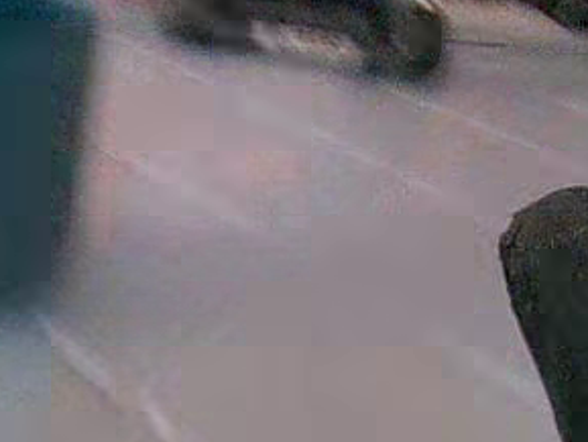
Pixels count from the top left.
Is it the case that pixel (403, 155) is closer to the camera than pixel (239, 58)? Reply YES or NO. Answer: YES
Range to pixel (182, 333)? Answer: 26 cm
In this image, which is closer: pixel (580, 282) or pixel (21, 318)? Answer: pixel (580, 282)
i need the depth for pixel (269, 288) Answer: 29 cm
Pixel (153, 316) is how far from the camera? Answer: 27 cm
